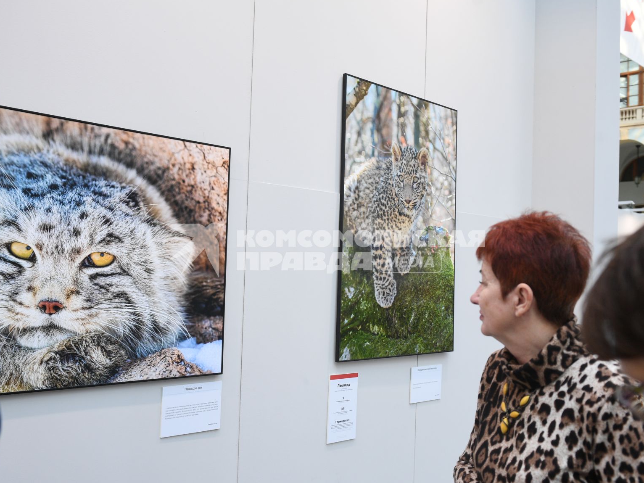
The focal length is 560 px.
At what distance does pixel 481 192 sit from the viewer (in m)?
4.23

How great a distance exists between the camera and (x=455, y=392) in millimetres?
3948

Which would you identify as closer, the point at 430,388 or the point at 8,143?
the point at 8,143

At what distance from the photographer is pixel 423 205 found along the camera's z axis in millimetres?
3700

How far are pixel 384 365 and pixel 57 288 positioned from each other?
1989 mm

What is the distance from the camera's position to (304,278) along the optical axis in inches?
122

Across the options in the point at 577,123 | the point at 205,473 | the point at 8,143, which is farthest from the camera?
the point at 577,123

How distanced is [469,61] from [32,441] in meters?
3.70

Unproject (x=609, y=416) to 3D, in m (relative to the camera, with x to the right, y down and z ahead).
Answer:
(0.76, 0.46, 1.46)

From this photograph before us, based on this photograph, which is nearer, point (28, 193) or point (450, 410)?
point (28, 193)

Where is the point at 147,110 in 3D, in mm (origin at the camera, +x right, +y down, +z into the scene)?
(-786, -590, 2534)

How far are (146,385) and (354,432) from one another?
1372 millimetres

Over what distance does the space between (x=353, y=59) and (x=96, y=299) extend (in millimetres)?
2055

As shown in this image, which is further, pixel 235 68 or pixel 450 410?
pixel 450 410

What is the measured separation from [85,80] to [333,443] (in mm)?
2281

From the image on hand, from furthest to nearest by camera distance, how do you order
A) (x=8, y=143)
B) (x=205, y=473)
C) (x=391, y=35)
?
(x=391, y=35) → (x=205, y=473) → (x=8, y=143)

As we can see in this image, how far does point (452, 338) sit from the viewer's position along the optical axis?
3.89 m

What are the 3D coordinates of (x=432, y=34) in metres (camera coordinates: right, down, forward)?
(0.77, -1.44, 3.91)

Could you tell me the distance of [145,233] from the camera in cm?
245

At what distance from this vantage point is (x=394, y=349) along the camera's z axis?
349cm

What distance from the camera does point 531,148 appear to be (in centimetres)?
476

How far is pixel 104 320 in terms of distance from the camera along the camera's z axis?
2335 mm

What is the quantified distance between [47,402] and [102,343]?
0.30 meters
